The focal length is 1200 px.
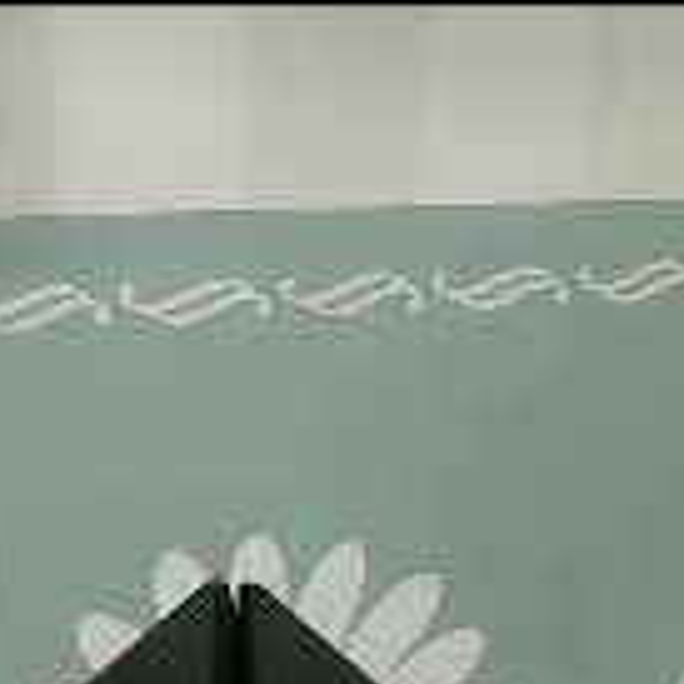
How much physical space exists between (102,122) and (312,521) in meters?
0.10

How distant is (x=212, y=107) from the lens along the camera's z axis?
24.7 cm

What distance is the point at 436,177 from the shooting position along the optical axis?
0.861 feet

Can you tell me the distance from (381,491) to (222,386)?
4.4 cm

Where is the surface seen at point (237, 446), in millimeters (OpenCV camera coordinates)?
(-23, 23, 258)

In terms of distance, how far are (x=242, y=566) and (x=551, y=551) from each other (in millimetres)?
74

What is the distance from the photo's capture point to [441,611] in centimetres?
27.7

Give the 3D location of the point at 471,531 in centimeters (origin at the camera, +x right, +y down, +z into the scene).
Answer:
(3.0, 4.4, 27.7)

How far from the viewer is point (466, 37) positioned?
260 millimetres

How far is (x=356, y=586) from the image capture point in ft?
0.89

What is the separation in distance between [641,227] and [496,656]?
10.5 cm

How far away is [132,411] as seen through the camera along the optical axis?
0.822 feet

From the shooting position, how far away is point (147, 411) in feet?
0.82

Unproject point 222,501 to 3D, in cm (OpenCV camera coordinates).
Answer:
(-2.6, 3.5, 25.9)

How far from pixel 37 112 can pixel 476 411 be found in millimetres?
115

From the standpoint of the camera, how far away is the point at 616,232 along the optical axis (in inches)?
10.88

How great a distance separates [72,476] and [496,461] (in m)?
0.10

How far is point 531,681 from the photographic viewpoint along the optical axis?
28.7 cm
